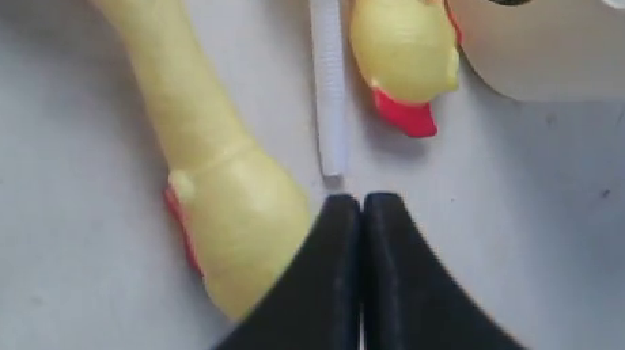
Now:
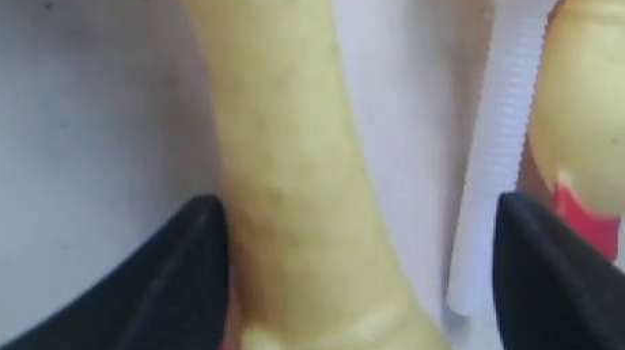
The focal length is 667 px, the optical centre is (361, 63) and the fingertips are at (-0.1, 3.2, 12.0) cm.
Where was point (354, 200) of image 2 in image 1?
[211, 94]
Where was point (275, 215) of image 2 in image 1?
[168, 107]
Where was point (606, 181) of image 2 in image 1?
[401, 79]
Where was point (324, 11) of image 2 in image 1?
[175, 3]
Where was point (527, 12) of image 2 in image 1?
out of view
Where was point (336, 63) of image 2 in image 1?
[187, 27]
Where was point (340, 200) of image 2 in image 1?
[201, 94]
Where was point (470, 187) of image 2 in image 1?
[319, 99]
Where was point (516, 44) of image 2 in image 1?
[323, 7]
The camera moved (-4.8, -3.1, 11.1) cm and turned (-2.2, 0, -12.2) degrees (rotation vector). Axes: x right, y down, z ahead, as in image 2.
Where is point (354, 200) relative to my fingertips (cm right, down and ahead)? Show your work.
Same point in image 1: (211, 94)
Lens distortion: small
Without the rotation = (211, 94) rotated by (2.2, 0, 12.2) degrees = (211, 36)
Parallax in y = 36 - 200 = -164 px
Pixels from centre = 36 - 63 = -27 px
Depth = (focal length * move down - pixels from centre * move ahead) / parallax = (667 * (-3.1) - (-27) * 11.1) / (-164) = (-2067.7 - (-299.7)) / (-164) = -1768 / (-164) = 10.8 cm
Right of the camera = (x - centre x) * depth / focal length = (354 - 361) * 10.8 / 667 = -0.1 cm
Down from the camera = (y - centre y) * depth / focal length = (200 - 63) * 10.8 / 667 = 2.2 cm
Offset = (right, down, depth) - fingertips = (-0.1, 2.2, 10.8) - (-0.1, 3.2, 12.0) = (0.0, -1.0, -1.2) cm
Is that point where the fingertips would close? maybe
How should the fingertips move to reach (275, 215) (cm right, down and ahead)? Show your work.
Same point in image 1: (168, 107)
Lens distortion: small
Without the rotation = (168, 107) rotated by (2.2, 0, 12.2) degrees = (166, 40)
Parallax in y = 40 - 215 = -175 px
Pixels from centre = 40 - 63 = -23 px
Depth = (focal length * move down - pixels from centre * move ahead) / parallax = (667 * (-3.1) - (-23) * 11.1) / (-175) = (-2067.7 - (-255.3)) / (-175) = -1812.4 / (-175) = 10.4 cm
Right of the camera = (x - centre x) * depth / focal length = (275 - 361) * 10.4 / 667 = -1.3 cm
Down from the camera = (y - centre y) * depth / focal length = (215 - 63) * 10.4 / 667 = 2.4 cm
Offset = (right, down, depth) - fingertips = (-1.3, 2.4, 10.4) - (-0.1, 3.2, 12.0) = (-1.2, -0.8, -1.6) cm
Is that point where the fingertips would close? maybe
